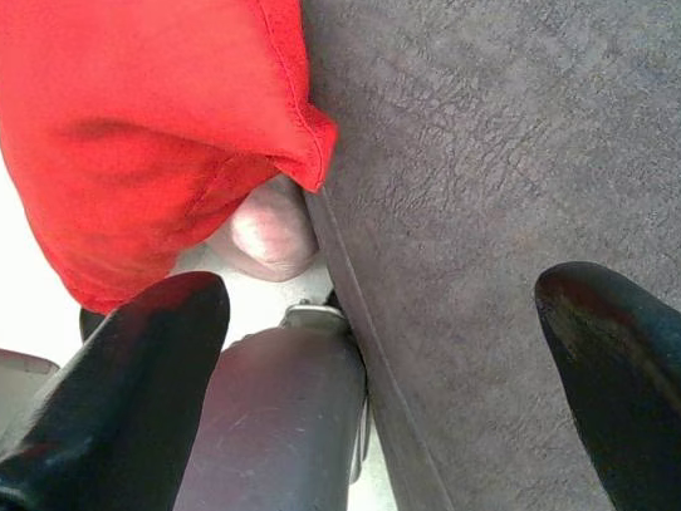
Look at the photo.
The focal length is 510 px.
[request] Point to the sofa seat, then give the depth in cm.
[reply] column 522, row 112, 18 cm
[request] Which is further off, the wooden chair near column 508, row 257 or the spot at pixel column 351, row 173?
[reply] Can't see any wooden chair.
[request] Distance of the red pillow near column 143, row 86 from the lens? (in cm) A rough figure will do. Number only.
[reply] 17
